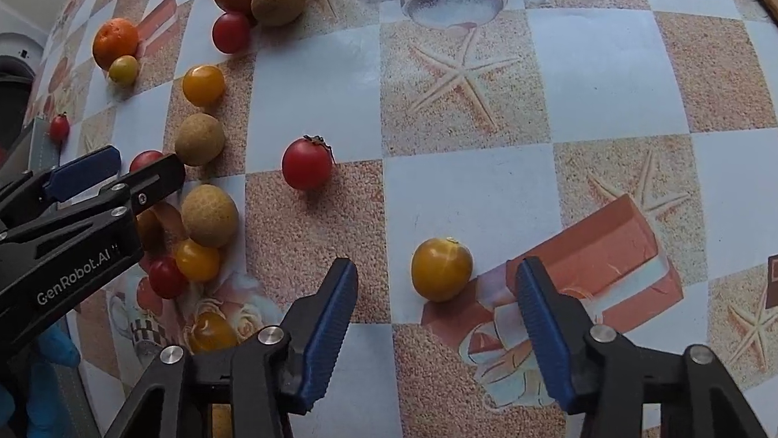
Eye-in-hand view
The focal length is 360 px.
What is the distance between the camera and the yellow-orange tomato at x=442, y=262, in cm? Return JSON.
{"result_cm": 11.2}
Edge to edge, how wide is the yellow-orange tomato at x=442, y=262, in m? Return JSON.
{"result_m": 0.020}
